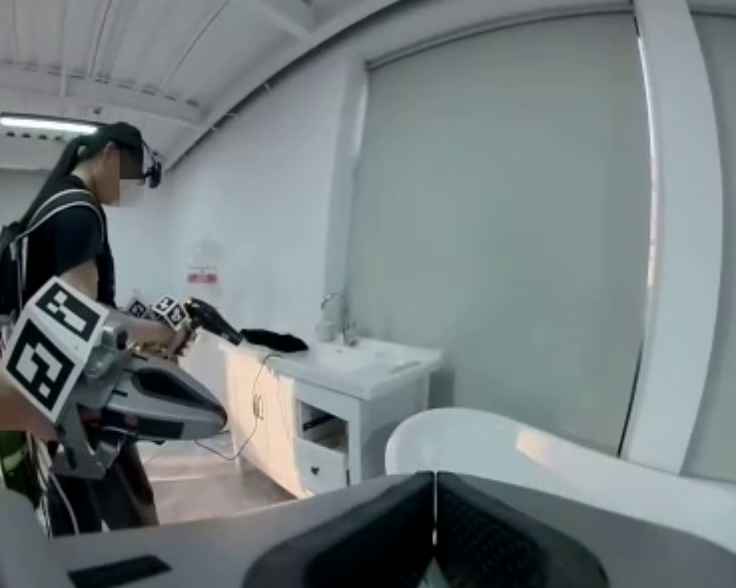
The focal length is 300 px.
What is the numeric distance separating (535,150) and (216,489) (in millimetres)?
2224

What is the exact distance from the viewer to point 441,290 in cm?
138.8

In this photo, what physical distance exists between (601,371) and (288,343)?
138.3 centimetres

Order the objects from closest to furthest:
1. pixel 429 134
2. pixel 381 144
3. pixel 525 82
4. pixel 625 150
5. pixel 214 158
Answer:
pixel 625 150
pixel 525 82
pixel 429 134
pixel 381 144
pixel 214 158

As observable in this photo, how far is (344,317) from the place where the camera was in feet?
5.497

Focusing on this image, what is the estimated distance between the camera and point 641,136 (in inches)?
31.81

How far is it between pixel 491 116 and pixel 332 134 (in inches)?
35.83

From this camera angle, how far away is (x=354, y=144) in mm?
1756

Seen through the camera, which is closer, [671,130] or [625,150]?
[671,130]

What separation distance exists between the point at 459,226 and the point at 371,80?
1.188 meters

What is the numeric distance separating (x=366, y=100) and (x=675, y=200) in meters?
1.732

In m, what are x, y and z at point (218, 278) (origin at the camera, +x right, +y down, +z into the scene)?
(-0.990, -0.113, 1.991)

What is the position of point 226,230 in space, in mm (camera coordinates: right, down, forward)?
(-1226, -551, 2596)

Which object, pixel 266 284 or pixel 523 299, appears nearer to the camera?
pixel 523 299

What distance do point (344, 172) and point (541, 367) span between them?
147.5cm

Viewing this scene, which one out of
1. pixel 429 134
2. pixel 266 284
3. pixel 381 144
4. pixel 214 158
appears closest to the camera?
pixel 429 134

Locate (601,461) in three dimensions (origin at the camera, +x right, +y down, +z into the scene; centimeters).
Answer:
(76.4, 56.9, 72.3)

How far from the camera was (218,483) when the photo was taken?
4.631 feet

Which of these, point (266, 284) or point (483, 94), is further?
point (266, 284)

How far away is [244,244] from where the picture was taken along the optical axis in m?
2.352

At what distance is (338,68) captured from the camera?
5.661ft

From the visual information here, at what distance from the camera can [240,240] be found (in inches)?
94.64

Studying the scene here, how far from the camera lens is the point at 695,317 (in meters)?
0.591
